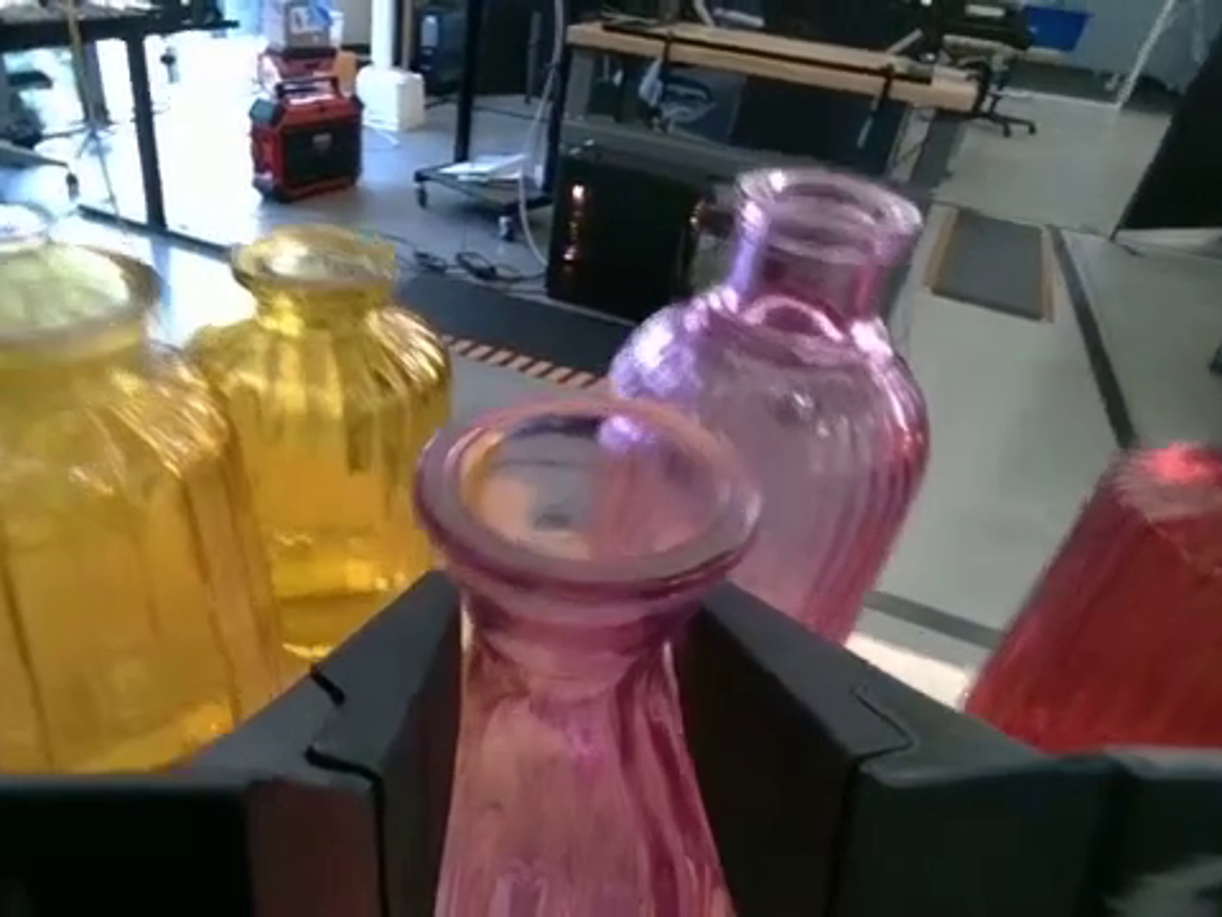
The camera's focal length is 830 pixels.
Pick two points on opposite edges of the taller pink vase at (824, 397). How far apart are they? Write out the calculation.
Real size ≈ 5.5 cm
Endpoints: (658, 311), (927, 450)
Apparent size = √((927 - 658)² + (450 - 311)²) = 303 px
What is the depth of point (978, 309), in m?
3.11
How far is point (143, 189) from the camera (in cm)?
311.5
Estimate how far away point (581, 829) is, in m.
0.10
